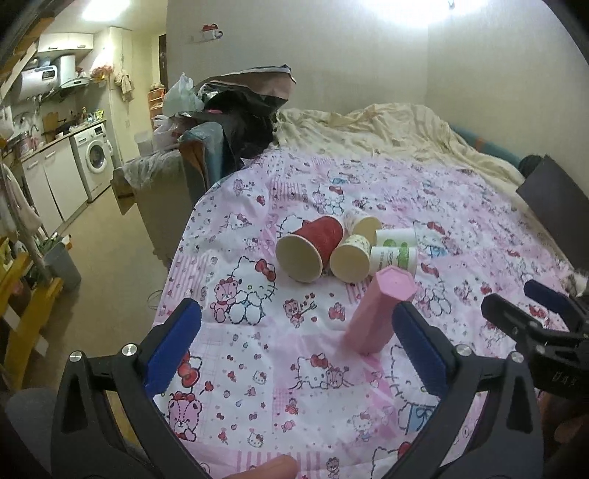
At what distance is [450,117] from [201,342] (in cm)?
190.0

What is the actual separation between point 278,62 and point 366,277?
1621 millimetres

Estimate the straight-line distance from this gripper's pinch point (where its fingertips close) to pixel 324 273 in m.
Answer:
0.272

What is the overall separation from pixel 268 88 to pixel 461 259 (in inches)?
46.21

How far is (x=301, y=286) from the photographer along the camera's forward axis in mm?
375

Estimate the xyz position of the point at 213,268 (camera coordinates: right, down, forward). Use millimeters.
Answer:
(-147, 57, 383)

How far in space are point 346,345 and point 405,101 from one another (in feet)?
6.220

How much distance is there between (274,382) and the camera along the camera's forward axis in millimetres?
233

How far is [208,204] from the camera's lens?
19.77 inches

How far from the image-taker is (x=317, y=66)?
1326 millimetres

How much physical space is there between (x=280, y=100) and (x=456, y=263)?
1138 mm

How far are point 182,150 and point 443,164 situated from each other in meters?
1.179

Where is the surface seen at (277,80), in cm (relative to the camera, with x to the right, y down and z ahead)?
(-10.1, -83.4, 100.7)

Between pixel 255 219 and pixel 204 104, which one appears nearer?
pixel 255 219

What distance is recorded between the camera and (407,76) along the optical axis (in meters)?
1.341

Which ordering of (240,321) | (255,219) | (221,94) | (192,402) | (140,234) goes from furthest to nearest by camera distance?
(140,234) > (221,94) > (255,219) > (240,321) > (192,402)

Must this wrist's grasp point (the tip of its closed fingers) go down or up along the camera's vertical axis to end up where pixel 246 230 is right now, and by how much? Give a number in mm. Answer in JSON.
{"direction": "up", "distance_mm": 45}

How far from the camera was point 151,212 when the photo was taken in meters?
0.795

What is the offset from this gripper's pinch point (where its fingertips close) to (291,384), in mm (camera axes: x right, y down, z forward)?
(-5, 145, 102)

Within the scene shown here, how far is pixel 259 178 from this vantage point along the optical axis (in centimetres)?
60.4

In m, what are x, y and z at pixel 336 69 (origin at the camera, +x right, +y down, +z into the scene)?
(0.302, -1.237, 1.342)

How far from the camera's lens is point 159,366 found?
0.063 metres

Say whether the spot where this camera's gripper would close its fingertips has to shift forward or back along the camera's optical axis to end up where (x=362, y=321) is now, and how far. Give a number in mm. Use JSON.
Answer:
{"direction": "forward", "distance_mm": 125}

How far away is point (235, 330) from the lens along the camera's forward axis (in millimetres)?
289

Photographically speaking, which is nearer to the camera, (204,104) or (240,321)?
(240,321)

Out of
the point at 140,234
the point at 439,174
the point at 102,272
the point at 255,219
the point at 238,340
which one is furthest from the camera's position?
the point at 140,234

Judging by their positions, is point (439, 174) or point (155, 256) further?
point (155, 256)
